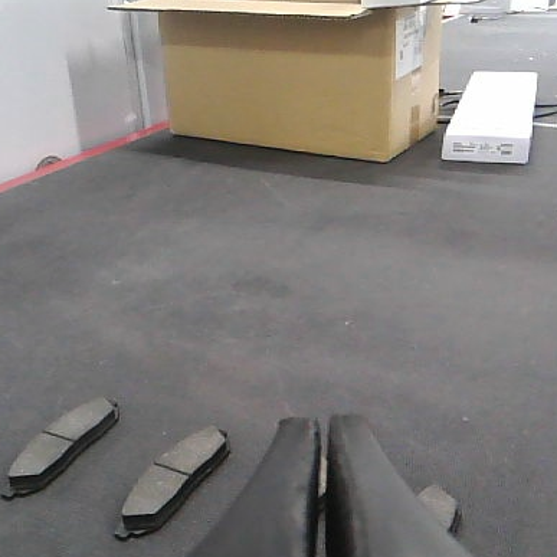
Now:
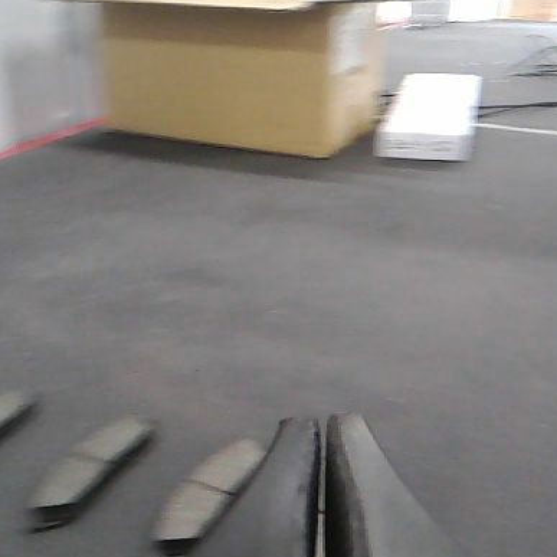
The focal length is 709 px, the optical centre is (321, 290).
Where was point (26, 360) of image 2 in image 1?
[107, 368]
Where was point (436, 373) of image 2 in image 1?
[506, 389]
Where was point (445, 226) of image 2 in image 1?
[510, 234]
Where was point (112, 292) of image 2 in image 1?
[185, 301]
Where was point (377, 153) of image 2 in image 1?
[439, 156]
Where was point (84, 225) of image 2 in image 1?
[154, 232]
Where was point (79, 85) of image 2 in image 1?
[145, 90]
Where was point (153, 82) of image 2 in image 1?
[217, 87]
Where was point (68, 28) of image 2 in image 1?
[129, 35]
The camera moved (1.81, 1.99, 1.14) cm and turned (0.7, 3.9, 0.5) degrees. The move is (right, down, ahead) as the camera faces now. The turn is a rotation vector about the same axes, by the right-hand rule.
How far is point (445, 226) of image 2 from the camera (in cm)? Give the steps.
Match in image 1: (510, 234)
Lens distortion: small
Corrected for the turn = (510, 234) rotated by (-0.7, -3.9, -0.5) degrees = (459, 242)
Parallax in y = 242 − 226 = 16 px
Pixels from centre = 242 − 290 = -48 px
Depth = (focal length × move down − pixels from centre × move ahead) ÷ parallax = (709 × 1.99 − (-48) × 1.14) ÷ 16 = (1410.91 − (-54.72)) ÷ 16 = 1465.63 ÷ 16 = 91.6 cm
